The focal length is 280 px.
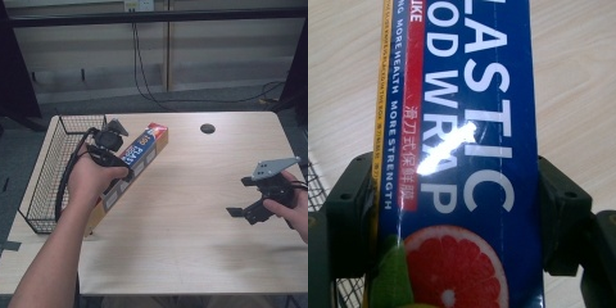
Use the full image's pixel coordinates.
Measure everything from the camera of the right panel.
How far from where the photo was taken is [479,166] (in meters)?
0.083

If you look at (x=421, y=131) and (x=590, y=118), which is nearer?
(x=421, y=131)

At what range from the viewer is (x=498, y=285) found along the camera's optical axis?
0.076 m

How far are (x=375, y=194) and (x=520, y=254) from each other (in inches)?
1.74

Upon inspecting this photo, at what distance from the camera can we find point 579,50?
0.943ft

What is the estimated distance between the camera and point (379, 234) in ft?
0.247

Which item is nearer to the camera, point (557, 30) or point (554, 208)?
point (554, 208)

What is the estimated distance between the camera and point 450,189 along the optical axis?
8.0 cm

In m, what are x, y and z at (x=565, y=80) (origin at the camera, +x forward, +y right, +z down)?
(0.282, 0.097, -0.070)

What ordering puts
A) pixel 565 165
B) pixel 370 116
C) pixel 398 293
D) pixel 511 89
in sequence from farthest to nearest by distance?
1. pixel 565 165
2. pixel 370 116
3. pixel 511 89
4. pixel 398 293

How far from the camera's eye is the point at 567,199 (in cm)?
7.6

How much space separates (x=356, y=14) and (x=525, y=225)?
256 millimetres

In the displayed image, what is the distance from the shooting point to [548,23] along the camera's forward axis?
285 millimetres

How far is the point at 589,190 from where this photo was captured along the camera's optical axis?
0.275m

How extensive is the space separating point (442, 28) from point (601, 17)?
10.37 inches

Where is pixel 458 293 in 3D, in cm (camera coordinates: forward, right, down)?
(7.3, -0.1, 3.7)

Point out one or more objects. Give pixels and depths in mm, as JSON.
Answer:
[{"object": "long blue plastic-wrap carton", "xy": [462, 129], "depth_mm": 86}]
